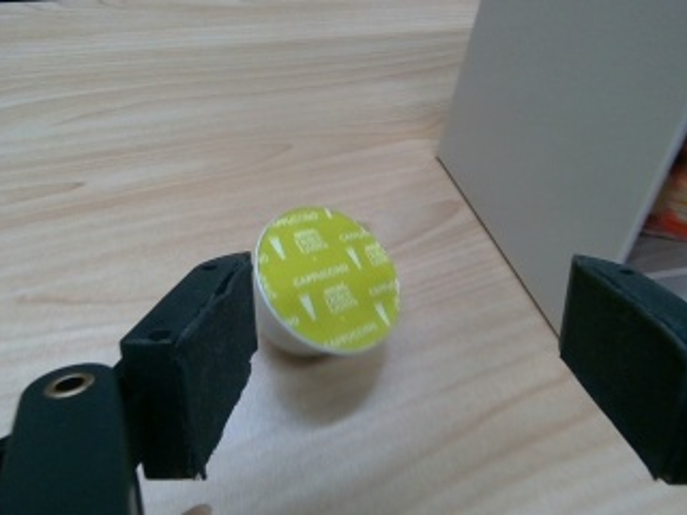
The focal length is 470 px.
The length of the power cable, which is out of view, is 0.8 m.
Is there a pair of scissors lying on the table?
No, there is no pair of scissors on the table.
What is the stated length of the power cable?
The stated length of the power cable is 0.8 m.
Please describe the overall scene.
A small cup-shaped item with a printed lid rests on a pale surface with a wood grain pattern. Dark gripper fingers extend into view from the left and right edges. A plain grey panel stands on the right, with part of a reddish-orange item visible beyond it.
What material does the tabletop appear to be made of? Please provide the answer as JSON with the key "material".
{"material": "wood or wood-effect laminate"}
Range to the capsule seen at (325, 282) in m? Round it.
I'd estimate 0.15 meters.
